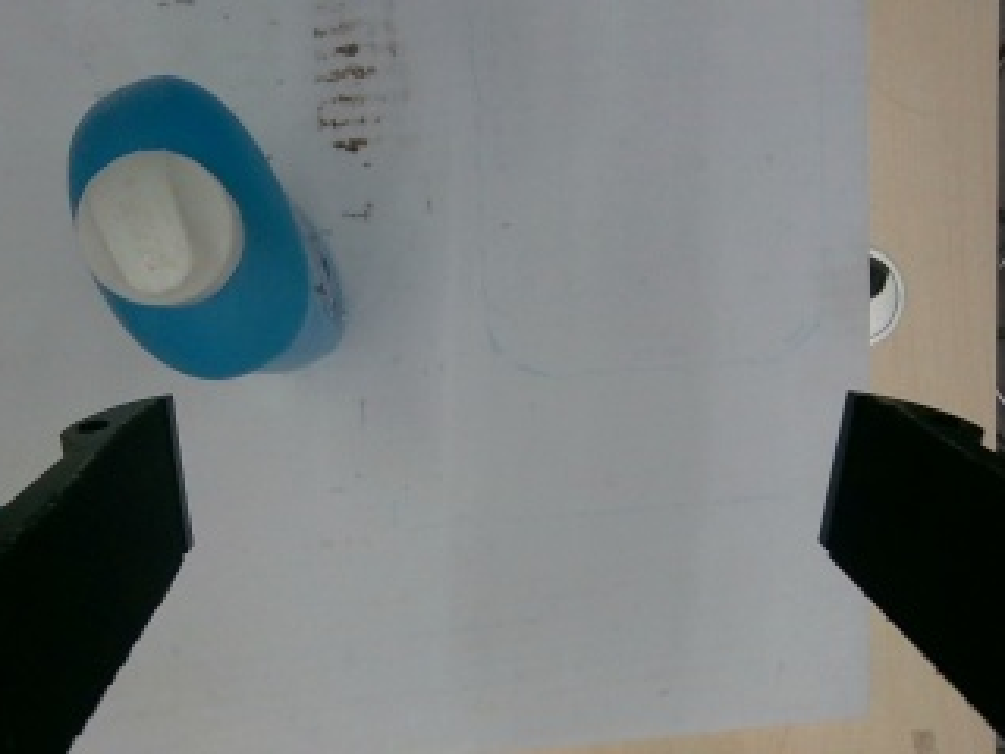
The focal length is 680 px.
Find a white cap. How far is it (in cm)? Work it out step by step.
Pixel: (158, 227)
Edge pixels: (76, 227), (240, 227)
Apparent span = 240 − 76 = 164 px
True span ≈ 3.2 cm
Depth = focal length × true span / apparent span = 680 × 3.2 / 164 = 13.3 cm
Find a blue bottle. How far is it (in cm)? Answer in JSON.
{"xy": [205, 259], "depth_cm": 14.1}
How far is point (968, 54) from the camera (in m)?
0.372
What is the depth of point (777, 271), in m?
0.348
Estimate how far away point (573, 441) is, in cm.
34.2
